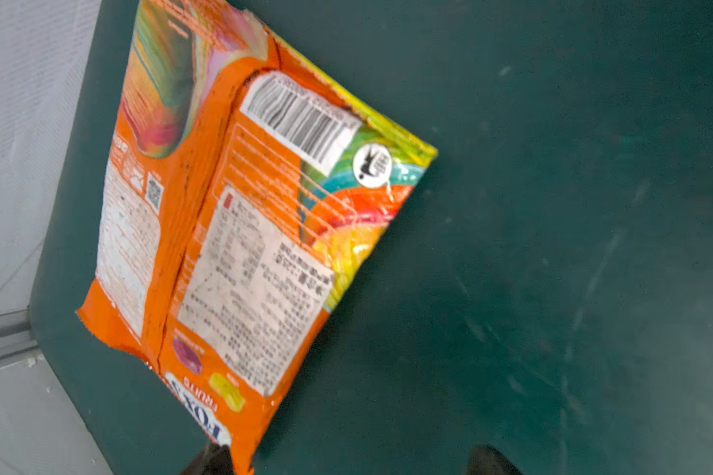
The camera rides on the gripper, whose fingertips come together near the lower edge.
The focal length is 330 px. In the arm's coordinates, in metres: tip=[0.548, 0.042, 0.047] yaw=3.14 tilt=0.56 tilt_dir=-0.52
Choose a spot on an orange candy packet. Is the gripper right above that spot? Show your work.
Orange candy packet: at (243, 225)
Spot straight below the gripper: (390, 407)
Offset right in the image ~ -0.044 m
Offset up in the image ~ 0.063 m
Image right, in the arm's axes = (cos(yaw), sin(yaw)) = (cos(3.14), sin(3.14)) = (-1.000, 0.002)
Image up, in the arm's axes = (-sin(yaw), cos(yaw)) = (-0.002, -1.000)
Move = offset right * image right + offset up * image up = -0.044 * (-1.000, 0.002) + 0.063 * (-0.002, -1.000) = (0.044, -0.063) m
Target = tip + move = (0.548, 0.042) + (0.044, -0.063) = (0.592, -0.021) m
Length of the move = sqrt(0.044**2 + (-0.063)**2) = 0.077 m
Lined up (within 0.02 m)? 0.077 >= 0.02, so no
